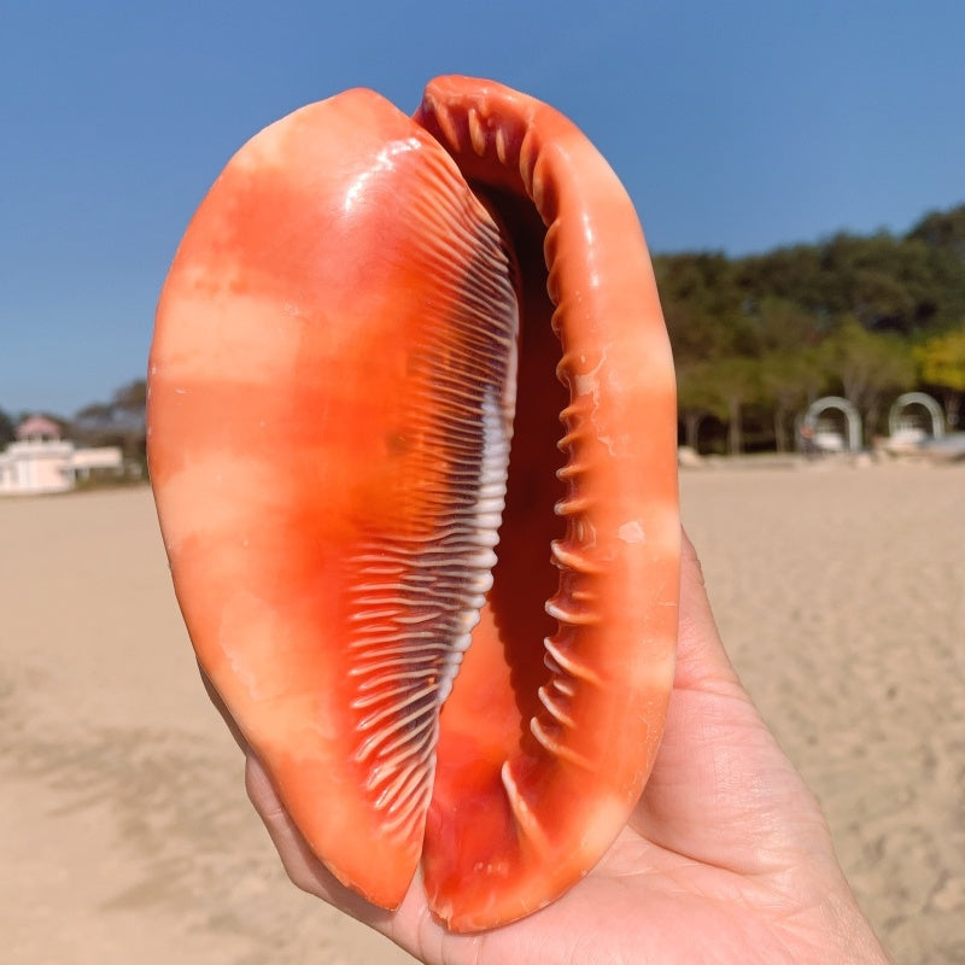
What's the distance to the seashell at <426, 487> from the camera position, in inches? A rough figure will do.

It's 11 inches away.

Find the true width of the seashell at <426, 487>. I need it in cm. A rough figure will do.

Roughly 10 centimetres.

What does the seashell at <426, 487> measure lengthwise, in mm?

156 millimetres, roughly.

